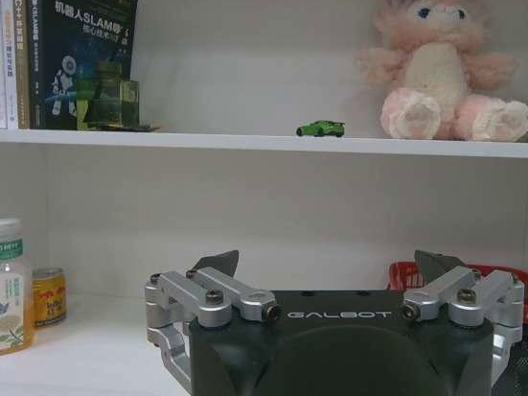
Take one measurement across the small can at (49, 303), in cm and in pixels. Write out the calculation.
Real size ~ 9.7 cm
Opposite edges: (49, 267), (49, 324)
Apparent size = 324 - 267 = 57 px
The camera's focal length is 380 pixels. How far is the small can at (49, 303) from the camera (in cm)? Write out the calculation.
Distance from the camera = focal length * real size / apparent size = 380 * 9.7 / 57 = 64.7 cm
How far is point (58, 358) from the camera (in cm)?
57.3
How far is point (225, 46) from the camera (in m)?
0.723
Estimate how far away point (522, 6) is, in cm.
66.1
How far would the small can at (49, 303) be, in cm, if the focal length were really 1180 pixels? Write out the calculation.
Distance from the camera = focal length * real size / apparent size = 1180 * 9.7 / 57 = 200.8 cm
